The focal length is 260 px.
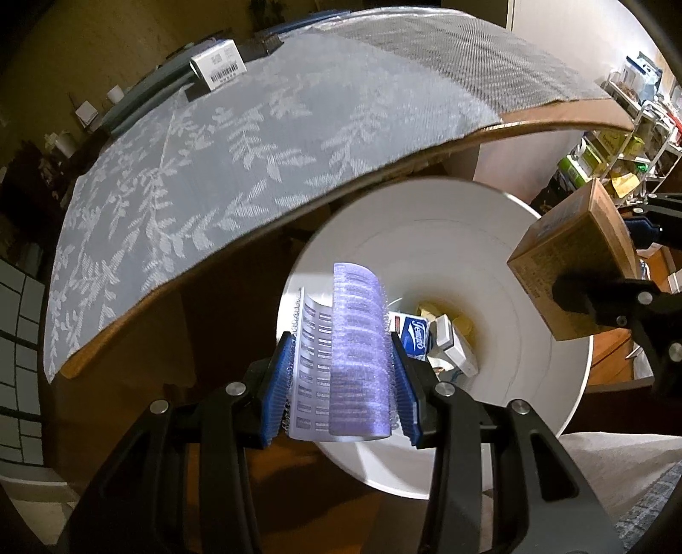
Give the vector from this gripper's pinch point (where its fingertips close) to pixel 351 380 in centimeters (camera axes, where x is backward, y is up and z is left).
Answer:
(5.1, 0.2, -0.5)

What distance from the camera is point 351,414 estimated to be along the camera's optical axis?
0.07m

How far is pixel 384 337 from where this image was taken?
0.328 ft

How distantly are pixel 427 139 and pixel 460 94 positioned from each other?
63 millimetres

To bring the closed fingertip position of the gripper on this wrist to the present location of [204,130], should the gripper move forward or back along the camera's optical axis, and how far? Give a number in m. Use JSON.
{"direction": "forward", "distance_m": 0.031}

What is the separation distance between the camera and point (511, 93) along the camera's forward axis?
12.6 cm

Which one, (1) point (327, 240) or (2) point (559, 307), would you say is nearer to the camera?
(2) point (559, 307)

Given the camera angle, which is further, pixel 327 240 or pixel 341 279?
pixel 327 240

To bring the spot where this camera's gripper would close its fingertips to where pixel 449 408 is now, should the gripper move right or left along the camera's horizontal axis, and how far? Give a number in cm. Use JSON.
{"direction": "right", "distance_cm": 3.3}

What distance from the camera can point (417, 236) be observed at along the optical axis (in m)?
0.29

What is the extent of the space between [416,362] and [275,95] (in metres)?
0.20

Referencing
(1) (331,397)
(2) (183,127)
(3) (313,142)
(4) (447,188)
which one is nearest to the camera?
(1) (331,397)

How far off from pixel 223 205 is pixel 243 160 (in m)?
0.03

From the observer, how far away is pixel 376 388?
81 mm

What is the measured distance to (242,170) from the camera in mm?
129

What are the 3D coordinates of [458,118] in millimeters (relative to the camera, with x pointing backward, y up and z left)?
(-118, 91, -69)

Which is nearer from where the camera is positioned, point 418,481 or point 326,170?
point 326,170

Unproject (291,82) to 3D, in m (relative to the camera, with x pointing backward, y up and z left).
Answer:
(-0.166, 0.159, 0.038)

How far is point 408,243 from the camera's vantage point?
0.972ft

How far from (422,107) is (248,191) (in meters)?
0.11

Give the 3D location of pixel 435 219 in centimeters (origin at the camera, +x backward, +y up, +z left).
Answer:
(-26.3, 6.3, -10.5)

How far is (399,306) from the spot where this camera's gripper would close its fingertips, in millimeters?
288

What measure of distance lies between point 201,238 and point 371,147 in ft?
0.31

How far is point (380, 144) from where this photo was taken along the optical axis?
0.385 ft

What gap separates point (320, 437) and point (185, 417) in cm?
4.5

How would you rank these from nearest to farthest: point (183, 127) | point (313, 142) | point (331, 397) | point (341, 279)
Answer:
point (331, 397) → point (341, 279) → point (313, 142) → point (183, 127)

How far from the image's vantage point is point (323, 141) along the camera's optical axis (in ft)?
0.41
